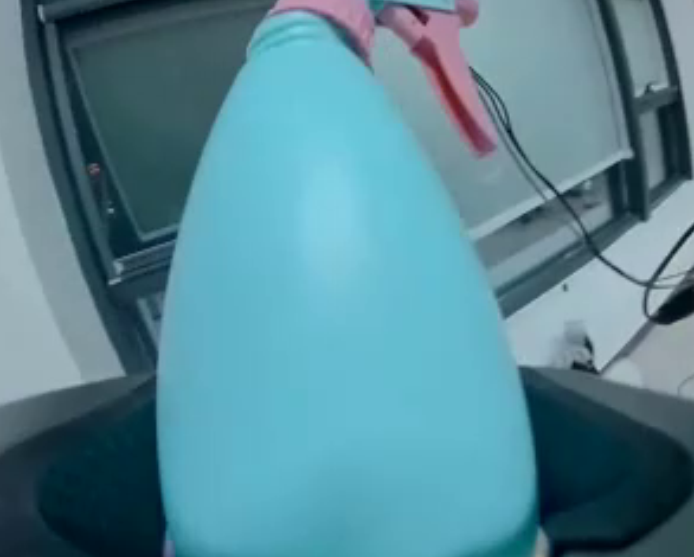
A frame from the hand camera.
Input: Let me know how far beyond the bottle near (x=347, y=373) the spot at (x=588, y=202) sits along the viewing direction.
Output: approx. 1.88 meters
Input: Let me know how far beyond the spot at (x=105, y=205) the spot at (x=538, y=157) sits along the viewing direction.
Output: approx. 0.48 meters
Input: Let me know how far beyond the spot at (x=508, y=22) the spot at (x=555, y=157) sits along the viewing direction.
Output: approx. 0.29 meters
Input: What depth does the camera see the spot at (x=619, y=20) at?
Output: approx. 1.52 meters
